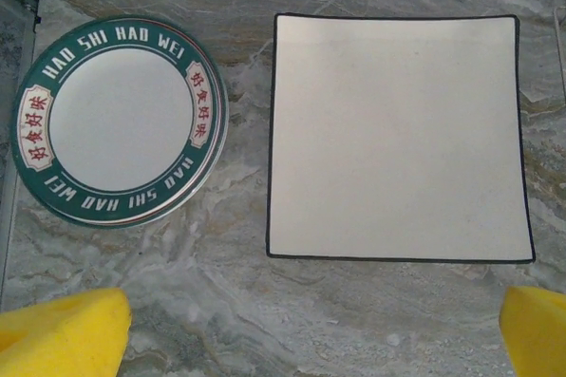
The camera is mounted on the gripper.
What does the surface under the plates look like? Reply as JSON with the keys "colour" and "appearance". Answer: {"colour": "grey and brown", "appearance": "veined, like marble"}
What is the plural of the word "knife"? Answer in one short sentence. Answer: The plural of "knife" is "knives".
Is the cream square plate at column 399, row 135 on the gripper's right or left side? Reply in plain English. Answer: To grasp the cream square plate at column 399, row 135, the jaws have to slide right.
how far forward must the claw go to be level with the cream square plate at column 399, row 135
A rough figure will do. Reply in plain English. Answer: The axial distance from the jaws to the cream square plate at column 399, row 135 is 254 mm.
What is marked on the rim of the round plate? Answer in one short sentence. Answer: Its rim has the words "HAO SHI HAO WEI" in white letters and red Chinese characters on pale panels.
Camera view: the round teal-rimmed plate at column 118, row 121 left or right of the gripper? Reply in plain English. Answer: Relative to the end effector, the round teal-rimmed plate at column 118, row 121 falls on the left.
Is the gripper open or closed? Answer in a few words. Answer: It is open.
